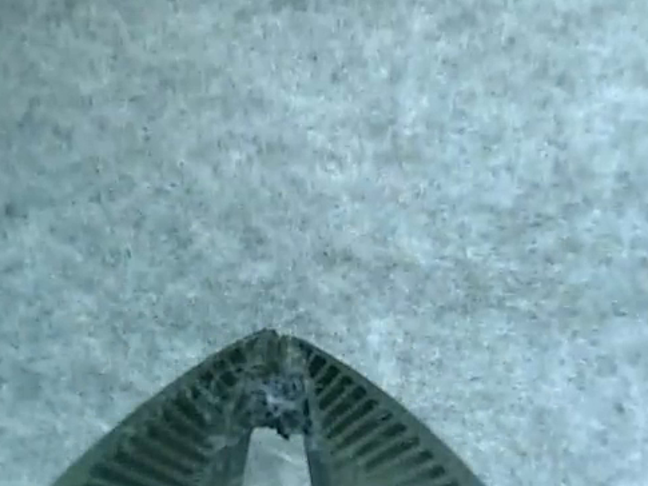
What's the camera depth reading for the spot at pixel (219,375)?
A) 5.8 centimetres B) 11.3 centimetres
Answer:
B
what depth is the spot at pixel (64,44) at
A) 9.6 centimetres B) 14.8 centimetres
Answer:
B
distance from the spot at pixel (303,118) to the spot at pixel (317,146)?
Answer:
0.8 centimetres
what depth is the spot at pixel (303,118) at
A) 3.1 centimetres B) 1.4 centimetres C) 6.7 centimetres D) 14.4 centimetres
Answer:
D
